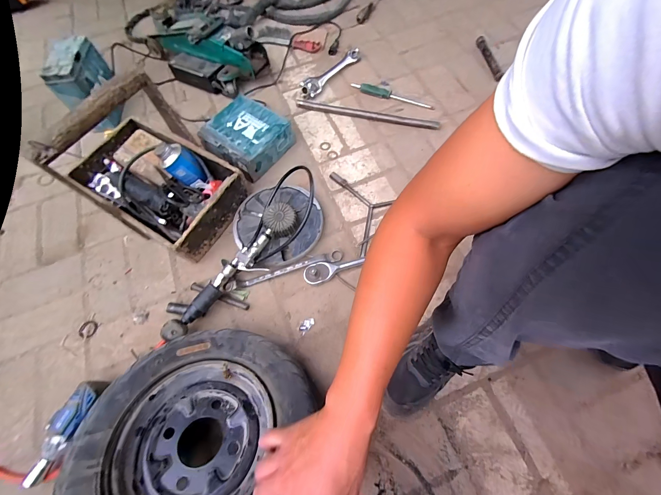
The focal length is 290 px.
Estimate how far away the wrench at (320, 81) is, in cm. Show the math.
Opposite edges: (301, 94), (359, 54)
Actual size parallel to the image plane ≈ 20.8 cm
Apparent size = sqrt((359 - 301)^2 + (94 - 54)^2) = 70 px
Distance from the camera = focal length * actual size / apparent size = 290 * 20.8 / 70 = 86.2 cm
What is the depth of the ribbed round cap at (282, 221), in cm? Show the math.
Opposite edges: (279, 202), (279, 237)
Actual size parallel to the image plane ≈ 7.6 cm
Apparent size = 237 - 202 = 35 px
Distance from the camera = focal length * actual size / apparent size = 290 * 7.6 / 35 = 63.0 cm
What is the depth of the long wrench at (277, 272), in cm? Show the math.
Opposite edges: (225, 285), (343, 254)
Actual size parallel to the image plane ≈ 26.0 cm
Apparent size = sqrt((343 - 225)^2 + (285 - 254)^2) = 122 px
Distance from the camera = focal length * actual size / apparent size = 290 * 26.0 / 122 = 61.8 cm
